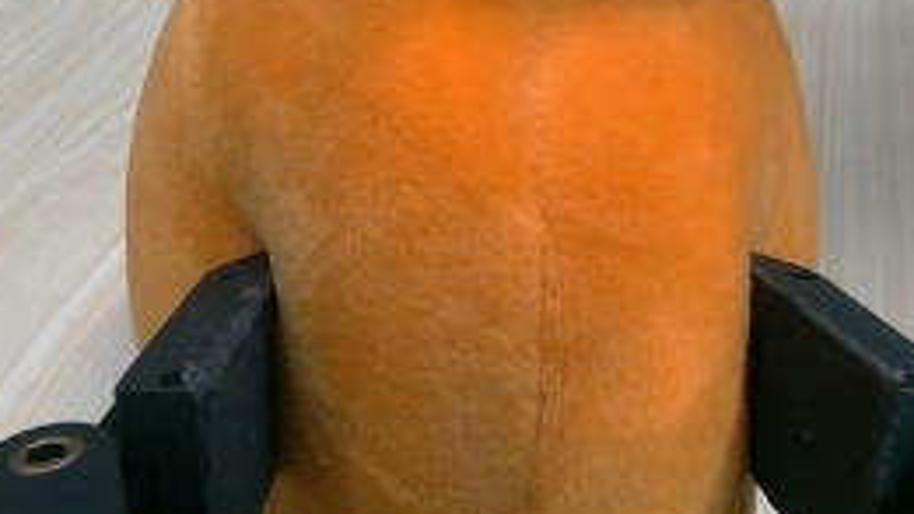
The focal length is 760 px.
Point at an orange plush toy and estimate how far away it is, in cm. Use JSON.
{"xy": [492, 134], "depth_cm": 7.3}
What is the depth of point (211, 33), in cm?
8.9
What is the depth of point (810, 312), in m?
0.08
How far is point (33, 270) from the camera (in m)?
0.18
